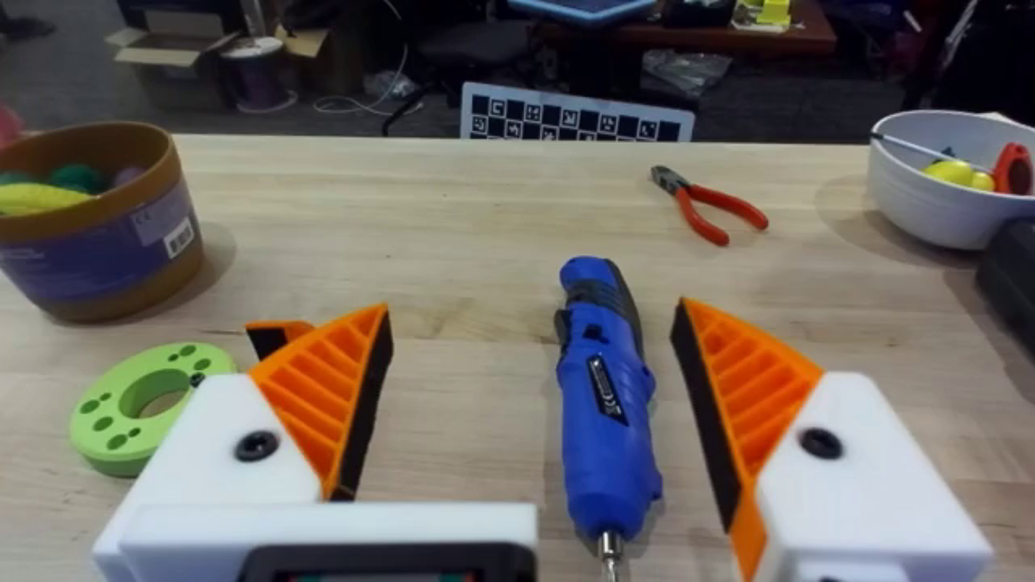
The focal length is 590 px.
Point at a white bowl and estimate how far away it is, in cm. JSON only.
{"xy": [950, 215], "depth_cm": 43.7}
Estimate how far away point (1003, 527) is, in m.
0.297
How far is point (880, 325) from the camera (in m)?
0.412
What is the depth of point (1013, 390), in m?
0.367
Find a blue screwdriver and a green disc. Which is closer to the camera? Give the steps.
Blue screwdriver: at (612, 477), depth ≈ 27.5 cm
Green disc: at (131, 404), depth ≈ 35.0 cm
Comparison: 27.5 < 35.0
Answer: blue screwdriver
